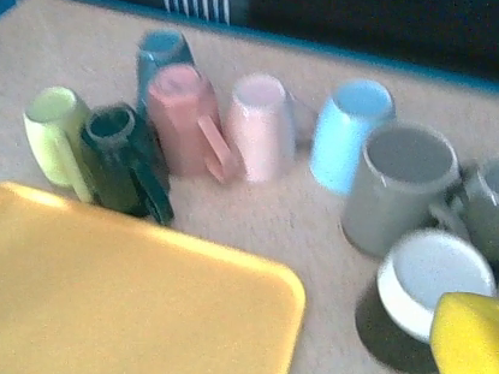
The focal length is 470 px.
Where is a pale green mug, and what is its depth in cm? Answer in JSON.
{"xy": [57, 114], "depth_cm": 48.6}
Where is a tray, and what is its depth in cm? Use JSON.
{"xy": [110, 318], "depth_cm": 43.8}
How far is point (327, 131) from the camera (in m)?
0.466
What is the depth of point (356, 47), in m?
0.669
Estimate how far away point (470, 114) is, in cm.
55.8
